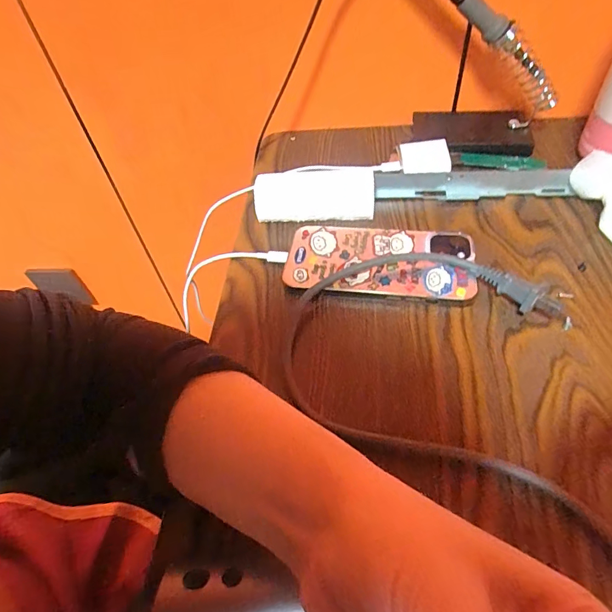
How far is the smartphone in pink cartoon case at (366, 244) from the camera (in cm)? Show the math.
Edges: (282, 271), (477, 282)
Physical size ≈ 15.3 cm
Apparent size = √((477 - 282)² + (282 - 271)²) = 195 px
Focal length ≈ 420 px
Depth = focal length × physical size / apparent size = 420 × 15.3 / 195 = 33.0 cm
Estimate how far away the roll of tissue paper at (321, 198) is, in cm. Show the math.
Edges: (253, 195), (374, 194)
Physical size ≈ 10.9 cm
Apparent size = √((374 - 253)² + (195 - 194)²) = 121 px
Depth = focal length × physical size / apparent size = 420 × 10.9 / 121 = 37.8 cm
